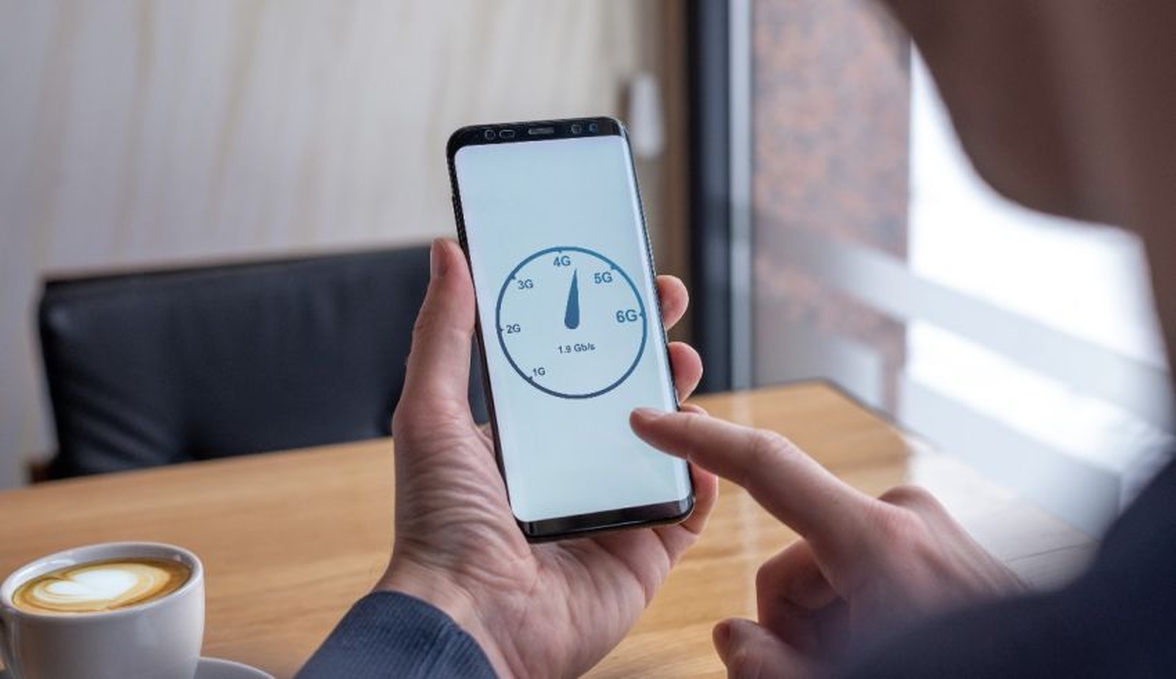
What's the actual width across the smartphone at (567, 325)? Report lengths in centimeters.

~6.3cm

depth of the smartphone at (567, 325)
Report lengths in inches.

~26.4in

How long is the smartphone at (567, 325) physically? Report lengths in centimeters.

~14.3cm

